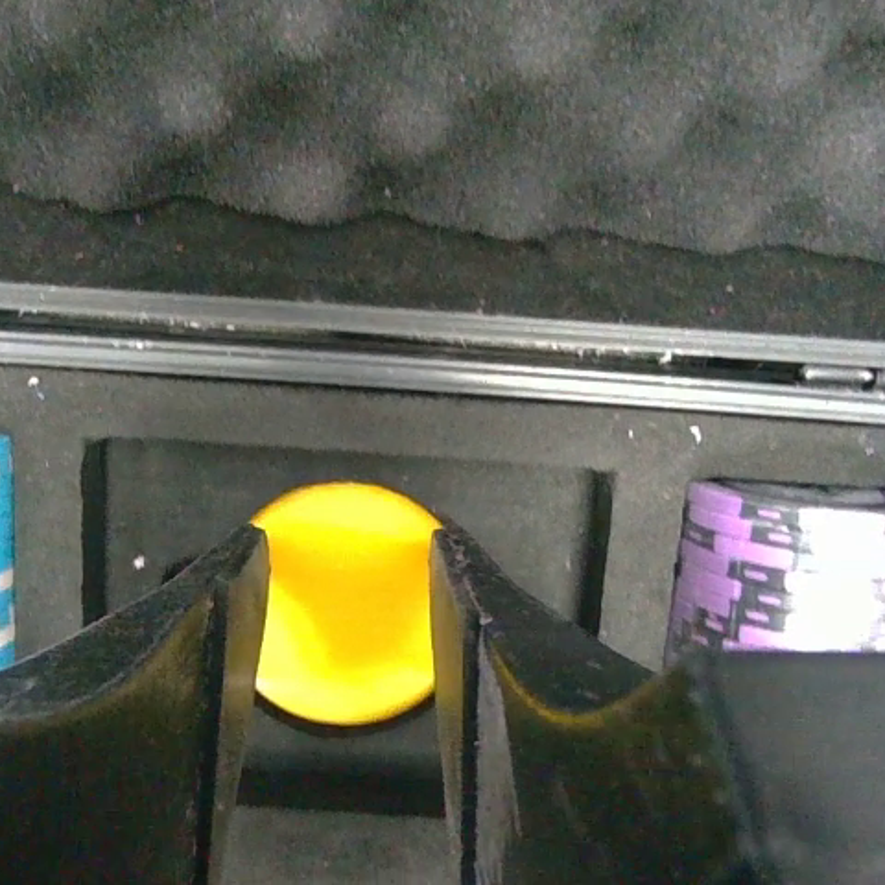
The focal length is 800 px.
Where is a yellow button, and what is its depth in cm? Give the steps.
Location: (347, 622)
Edge pixels: (346, 483), (346, 725)
Span in the image = 725 - 483 = 242 px
Real span: about 4.7 cm
Depth = focal length * real span / span in the image = 800 * 4.7 / 242 = 15.5 cm
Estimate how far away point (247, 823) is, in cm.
14.6
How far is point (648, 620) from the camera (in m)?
0.140
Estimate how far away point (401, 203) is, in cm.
12.8
